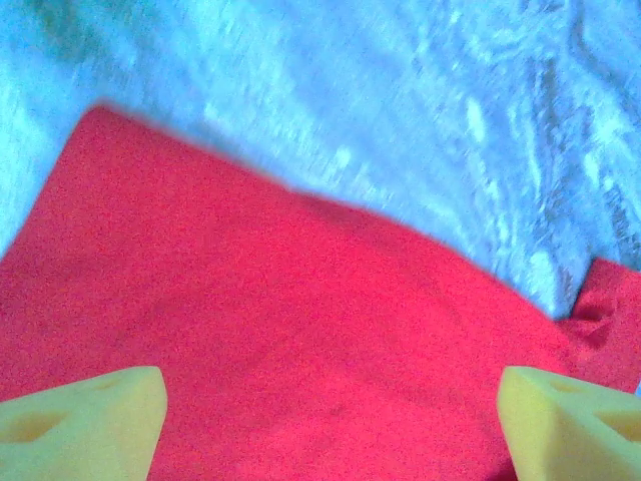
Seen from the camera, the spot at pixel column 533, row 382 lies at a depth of 7.9 centimeters.
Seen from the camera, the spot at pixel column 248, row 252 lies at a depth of 21.9 centimeters.
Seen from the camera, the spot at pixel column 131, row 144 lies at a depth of 18.1 centimeters.
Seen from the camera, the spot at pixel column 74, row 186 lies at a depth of 17.5 centimeters.
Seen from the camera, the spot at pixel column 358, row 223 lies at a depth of 24.9 centimeters.
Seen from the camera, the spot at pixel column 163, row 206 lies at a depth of 19.4 centimeters.
